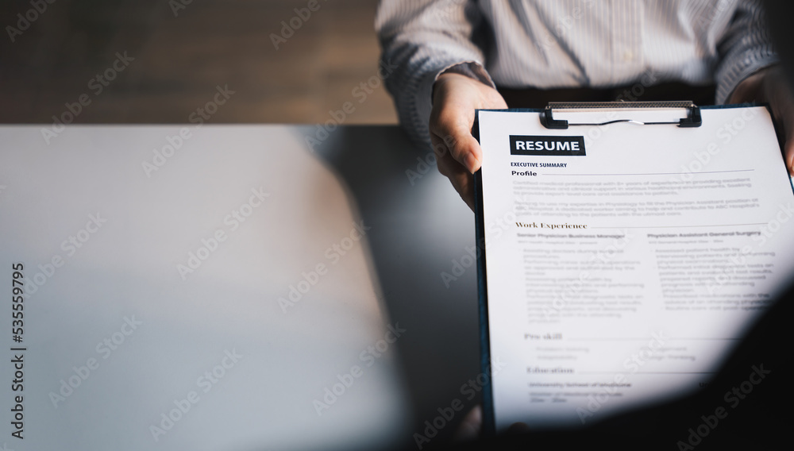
which one is more distant the blue clipboard backing or the metal clipboard clip Answer: The metal clipboard clip
From this photo, how wide is the clipboard? Answer: 25.1 centimetres
Hey, how wide's the blue clipboard backing? Answer: 20.9 centimetres
Where along the depth axis is the clipboard, counting from the camera? Answer: 40.3 centimetres
Measure the metal clipboard clip for me, longest side. Answer: 12.4 centimetres
From the blue clipboard backing @ (x=481, y=256), how far is the metal clipboard clip @ (x=625, y=106)? Answer: 17.9 centimetres
